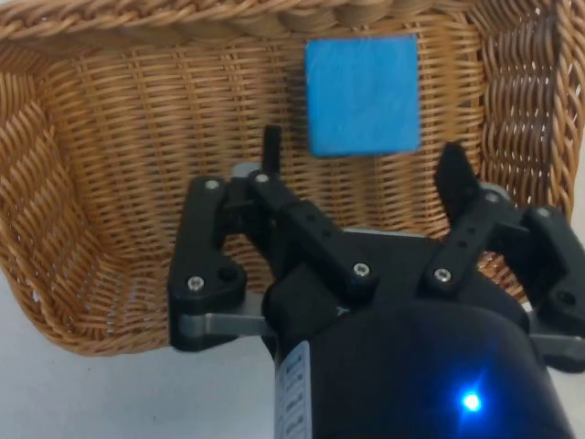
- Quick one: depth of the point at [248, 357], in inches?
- 16.6 in
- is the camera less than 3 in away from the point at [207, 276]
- No
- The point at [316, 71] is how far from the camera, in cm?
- 24.7 cm
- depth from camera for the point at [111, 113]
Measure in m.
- 0.303 m
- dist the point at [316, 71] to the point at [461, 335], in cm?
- 16.2 cm
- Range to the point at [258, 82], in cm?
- 29.8 cm
